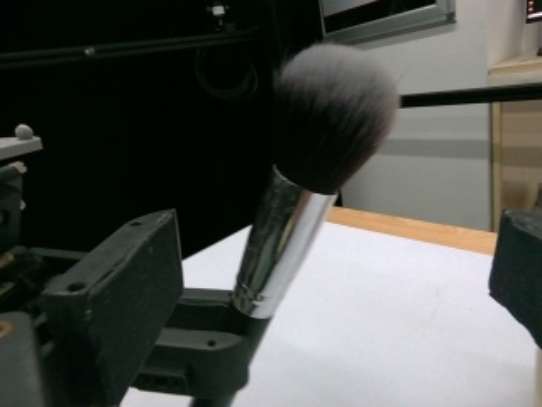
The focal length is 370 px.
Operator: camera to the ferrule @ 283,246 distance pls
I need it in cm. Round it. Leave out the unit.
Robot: 12
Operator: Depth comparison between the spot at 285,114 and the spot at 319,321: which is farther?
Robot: spot at 319,321
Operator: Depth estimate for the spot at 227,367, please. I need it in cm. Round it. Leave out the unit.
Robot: 13
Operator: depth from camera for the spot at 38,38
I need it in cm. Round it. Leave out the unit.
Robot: 114
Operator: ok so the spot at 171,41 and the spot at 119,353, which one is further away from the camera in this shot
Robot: spot at 171,41
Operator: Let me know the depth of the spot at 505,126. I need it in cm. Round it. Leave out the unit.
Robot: 125
